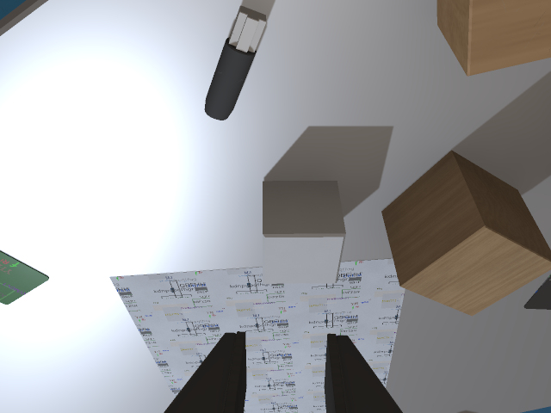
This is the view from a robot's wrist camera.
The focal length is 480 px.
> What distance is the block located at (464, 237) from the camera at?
23.0 cm
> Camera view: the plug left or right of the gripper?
Left
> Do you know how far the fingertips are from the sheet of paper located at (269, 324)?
27.0 cm
